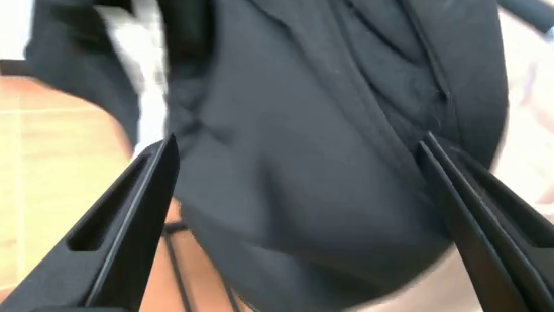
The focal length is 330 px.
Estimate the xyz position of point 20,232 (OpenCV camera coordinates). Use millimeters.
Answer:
(-901, 269, 1122)

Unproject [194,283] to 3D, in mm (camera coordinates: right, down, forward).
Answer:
(-319, 492, 1247)

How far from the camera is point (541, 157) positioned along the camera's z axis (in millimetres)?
512

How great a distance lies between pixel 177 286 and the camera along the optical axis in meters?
1.22

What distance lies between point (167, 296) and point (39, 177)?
0.67 metres

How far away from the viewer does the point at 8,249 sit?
107.6 cm

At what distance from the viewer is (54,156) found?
1.30 meters

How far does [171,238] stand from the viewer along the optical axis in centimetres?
132.8

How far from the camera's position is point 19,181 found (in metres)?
1.20

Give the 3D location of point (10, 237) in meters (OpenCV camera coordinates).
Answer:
(-0.917, 0.281, 1.098)

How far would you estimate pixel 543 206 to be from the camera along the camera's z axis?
51.6cm

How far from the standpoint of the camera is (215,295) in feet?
4.07

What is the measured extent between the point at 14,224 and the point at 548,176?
1502 millimetres

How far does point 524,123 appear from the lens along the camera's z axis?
1.680ft
